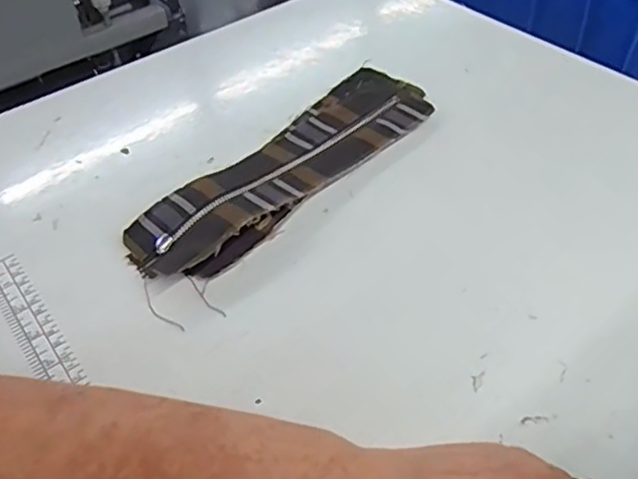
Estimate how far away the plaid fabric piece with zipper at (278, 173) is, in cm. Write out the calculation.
Endpoints: (138, 271), (414, 86)
True size ≈ 24.3 cm
Size in the image = √((414 − 138)² + (271 − 86)²) = 332 px
Focal length ≈ 640 px
Depth = focal length × true size / size in the image = 640 × 24.3 / 332 = 46.8 cm
